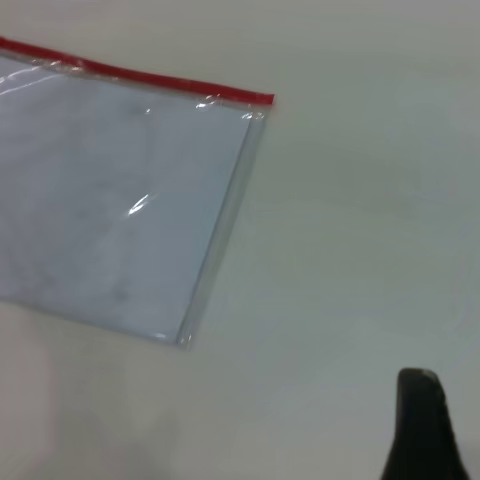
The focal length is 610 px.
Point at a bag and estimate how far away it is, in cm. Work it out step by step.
Pixel: (110, 200)
Edges: (84, 322), (137, 71)
Size in pixels = √((137 - 84)² + (322 - 71)²) = 257 px
True size ≈ 24.7 cm
Depth = focal length × true size / size in pixels = 610 × 24.7 / 257 = 58.6 cm
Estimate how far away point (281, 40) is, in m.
0.591
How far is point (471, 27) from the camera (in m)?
0.574
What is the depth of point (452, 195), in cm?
51.8
